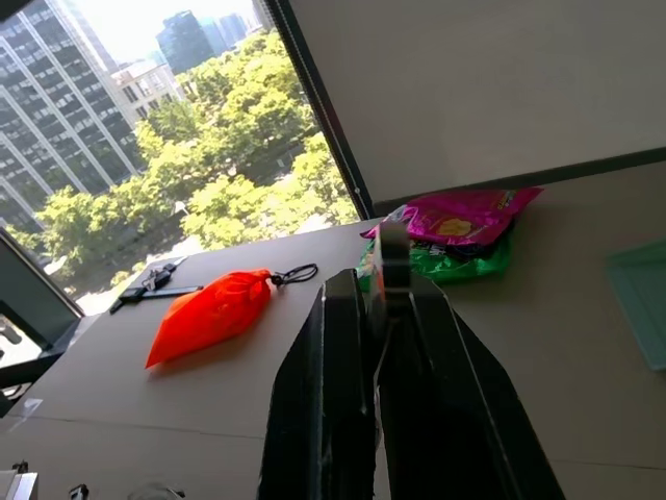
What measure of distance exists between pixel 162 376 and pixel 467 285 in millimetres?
430

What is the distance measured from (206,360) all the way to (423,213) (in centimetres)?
36.1

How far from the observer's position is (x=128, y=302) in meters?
0.847

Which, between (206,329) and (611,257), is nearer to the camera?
(611,257)

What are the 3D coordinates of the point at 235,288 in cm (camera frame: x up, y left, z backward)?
(-5.0, 13.1, -58.2)

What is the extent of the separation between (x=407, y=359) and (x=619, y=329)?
38.3 cm

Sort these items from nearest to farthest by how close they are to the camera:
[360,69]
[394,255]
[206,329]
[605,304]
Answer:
[394,255]
[605,304]
[206,329]
[360,69]

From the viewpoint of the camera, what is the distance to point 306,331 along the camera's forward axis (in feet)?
0.254

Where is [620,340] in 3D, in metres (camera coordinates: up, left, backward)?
(-0.075, -0.250, -0.353)

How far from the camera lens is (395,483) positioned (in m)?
0.068

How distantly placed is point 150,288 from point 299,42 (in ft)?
1.828

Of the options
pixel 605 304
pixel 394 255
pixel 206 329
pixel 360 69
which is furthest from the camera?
pixel 360 69

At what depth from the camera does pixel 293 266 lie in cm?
68.2

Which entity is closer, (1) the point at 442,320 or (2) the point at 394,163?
(1) the point at 442,320

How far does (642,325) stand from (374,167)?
0.558 metres

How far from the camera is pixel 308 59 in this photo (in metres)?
0.763

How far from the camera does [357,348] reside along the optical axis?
67mm

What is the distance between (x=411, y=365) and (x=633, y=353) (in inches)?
14.44

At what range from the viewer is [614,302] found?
38.4 centimetres

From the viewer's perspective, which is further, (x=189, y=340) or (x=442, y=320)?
(x=189, y=340)

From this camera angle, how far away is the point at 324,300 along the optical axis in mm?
78

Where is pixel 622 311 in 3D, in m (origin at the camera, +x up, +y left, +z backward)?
(-0.054, -0.267, -0.373)

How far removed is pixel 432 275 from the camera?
1.615ft
